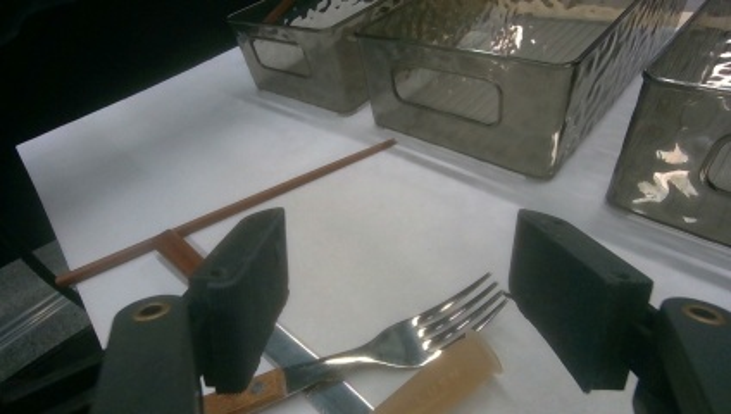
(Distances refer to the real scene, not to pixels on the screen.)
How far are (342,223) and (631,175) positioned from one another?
0.161 m

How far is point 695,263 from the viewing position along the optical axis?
177 millimetres

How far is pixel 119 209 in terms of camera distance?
29.9 cm

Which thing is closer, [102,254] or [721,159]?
[721,159]

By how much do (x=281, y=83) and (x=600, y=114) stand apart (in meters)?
0.278

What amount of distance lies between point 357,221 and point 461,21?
242mm

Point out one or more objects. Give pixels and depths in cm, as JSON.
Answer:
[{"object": "steel fork", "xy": [414, 337], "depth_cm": 17.7}]

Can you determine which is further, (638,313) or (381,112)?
(381,112)

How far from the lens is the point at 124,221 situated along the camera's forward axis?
0.937 ft

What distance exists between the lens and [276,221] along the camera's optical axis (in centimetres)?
9.0

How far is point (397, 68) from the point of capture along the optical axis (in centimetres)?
25.6

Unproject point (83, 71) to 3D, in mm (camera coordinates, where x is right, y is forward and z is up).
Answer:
(-554, 732, 270)

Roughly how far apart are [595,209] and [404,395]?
0.151 m

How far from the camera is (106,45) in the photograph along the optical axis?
0.725 metres

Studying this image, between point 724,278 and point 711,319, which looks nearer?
point 711,319

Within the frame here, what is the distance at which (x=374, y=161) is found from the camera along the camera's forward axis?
0.281m

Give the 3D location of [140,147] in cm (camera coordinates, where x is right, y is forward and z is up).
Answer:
(-22.1, 36.8, 6.0)

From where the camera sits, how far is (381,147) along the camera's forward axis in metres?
0.292
